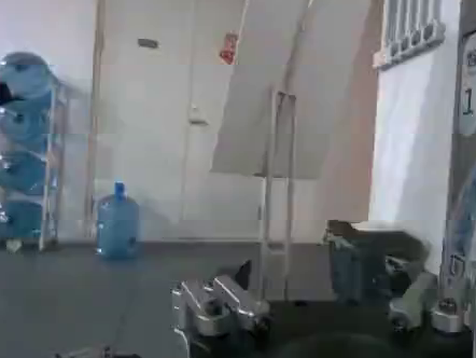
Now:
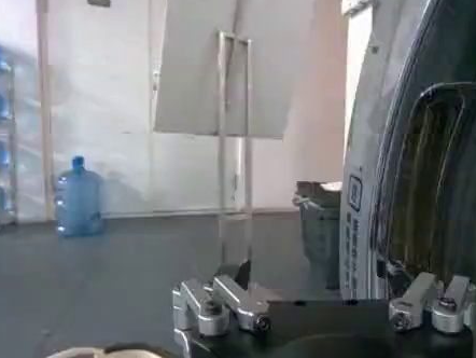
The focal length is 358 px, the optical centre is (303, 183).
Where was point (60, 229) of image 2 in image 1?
[99, 250]
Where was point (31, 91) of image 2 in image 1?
[82, 121]
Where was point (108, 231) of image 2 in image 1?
[142, 255]
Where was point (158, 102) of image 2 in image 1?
[216, 147]
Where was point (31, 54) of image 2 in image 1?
[86, 88]
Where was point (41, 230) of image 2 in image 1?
[80, 250]
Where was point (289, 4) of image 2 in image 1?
[332, 65]
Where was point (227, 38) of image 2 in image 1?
[279, 93]
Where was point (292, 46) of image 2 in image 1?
[332, 101]
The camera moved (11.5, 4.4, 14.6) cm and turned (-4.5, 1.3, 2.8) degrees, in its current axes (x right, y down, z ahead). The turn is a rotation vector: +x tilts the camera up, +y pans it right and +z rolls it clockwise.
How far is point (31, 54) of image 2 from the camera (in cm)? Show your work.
Match in image 1: (86, 88)
Lens distortion: small
Without the rotation = (86, 88) rotated by (4.5, -1.3, -2.8) degrees = (64, 67)
Disparity in x = 64 - 31 = 33 px
Pixels from centre = 64 - 303 = -239 px
Depth = (focal length · move right - pixels from centre · move ahead) / disparity = (358 · 11.5 - (-239) · 14.6) / 33 = (4117 - (-3489.4)) / 33 = 7606.4 / 33 = 230.5 cm
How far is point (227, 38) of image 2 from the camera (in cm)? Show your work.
Match in image 1: (279, 93)
Lens distortion: small
Without the rotation = (279, 93) rotated by (4.5, -1.3, -2.8) degrees = (265, 64)
Disparity in x = 265 - 227 = 38 px
Pixels from centre = 265 - 303 = -38 px
Depth = (focal length · move right - pixels from centre · move ahead) / disparity = (358 · 11.5 - (-38) · 14.6) / 38 = (4117 - (-554.8)) / 38 = 4671.8 / 38 = 122.9 cm
